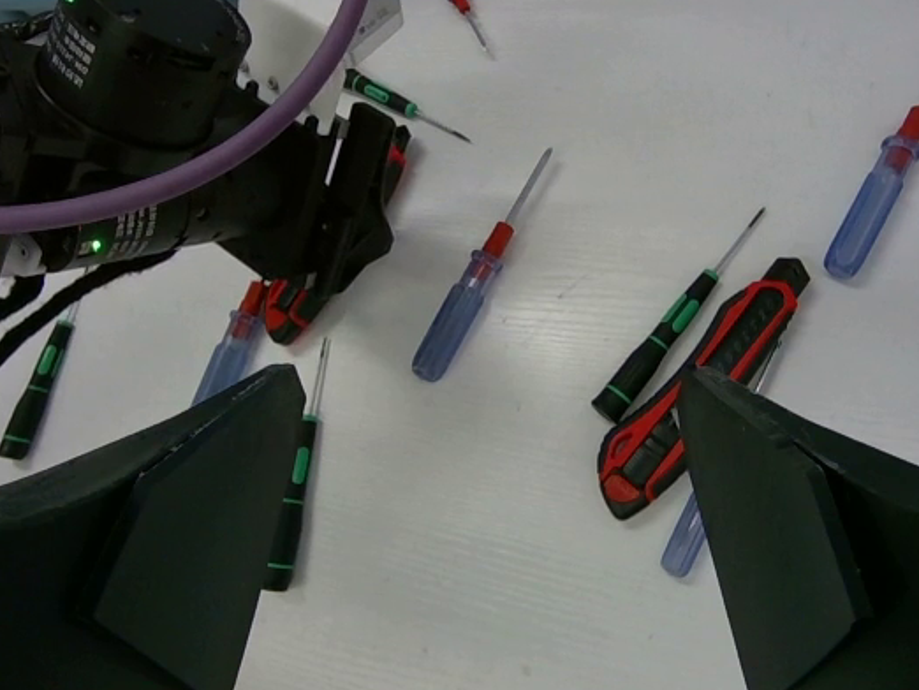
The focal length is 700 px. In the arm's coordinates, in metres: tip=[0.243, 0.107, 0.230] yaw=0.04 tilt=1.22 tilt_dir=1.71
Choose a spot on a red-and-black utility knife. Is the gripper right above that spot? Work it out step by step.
Red-and-black utility knife: at (641, 455)
Spot straight below the gripper: (607, 470)
Error right in the picture ≈ 0.017 m
Error up in the picture ≈ 0.006 m
Picture right, in the arm's axes = (cos(yaw), sin(yaw)) = (cos(0.04), sin(0.04)) = (0.999, 0.040)
Picture up, in the arm's axes = (-sin(yaw), cos(yaw)) = (-0.040, 0.999)
Move = error right × picture right + error up × picture up = 0.017 × (0.999, 0.040) + 0.006 × (-0.040, 0.999) = (0.017, 0.007) m
Target = tip + move = (0.243, 0.107) + (0.017, 0.007) = (0.260, 0.114) m
Distance to move = √(0.017² + 0.007²) = 0.018 m
Lined up (within 0.02 m)? 0.018 < 0.02, so yes
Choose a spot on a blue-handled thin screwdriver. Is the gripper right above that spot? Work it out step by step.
Blue-handled thin screwdriver: at (453, 321)
Spot straight below the gripper: (607, 470)
Error right in the picture ≈ -0.083 m
Error up in the picture ≈ 0.084 m
Picture right, in the arm's axes = (cos(yaw), sin(yaw)) = (cos(0.04), sin(0.04)) = (0.999, 0.040)
Picture up, in the arm's axes = (-sin(yaw), cos(yaw)) = (-0.040, 0.999)
Move = error right × picture right + error up × picture up = -0.083 × (0.999, 0.040) + 0.084 × (-0.040, 0.999) = (-0.086, 0.081) m
Target = tip + move = (0.243, 0.107) + (-0.086, 0.081) = (0.157, 0.188) m
Distance to move = √((-0.086)² + 0.081²) = 0.118 m
Lined up (within 0.02 m)? 0.118 ≥ 0.02, so no
